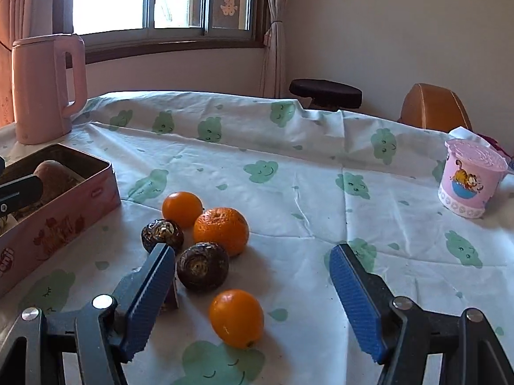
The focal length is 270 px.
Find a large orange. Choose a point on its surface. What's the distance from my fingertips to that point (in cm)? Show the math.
Where the fingertips would meet: at (252, 250), depth ≈ 12.9 cm
Large orange: at (221, 225), depth ≈ 21.2 cm
Ahead = object depth - fingertip depth = 21.2 - 12.9 = 8.3 cm
Right of the fingertips ≈ -2.4 cm
Down from the fingertips ≈ 0.3 cm
Straight-line distance = √(ahead² + right² + down²) = √(8.3² + (-2.4)² + 0.3²) = 8.6 cm
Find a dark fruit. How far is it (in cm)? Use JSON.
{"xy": [202, 265], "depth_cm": 18.6}
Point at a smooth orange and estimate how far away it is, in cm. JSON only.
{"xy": [182, 207], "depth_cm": 24.3}
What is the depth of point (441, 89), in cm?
114.2
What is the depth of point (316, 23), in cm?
216.6
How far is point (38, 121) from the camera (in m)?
0.402
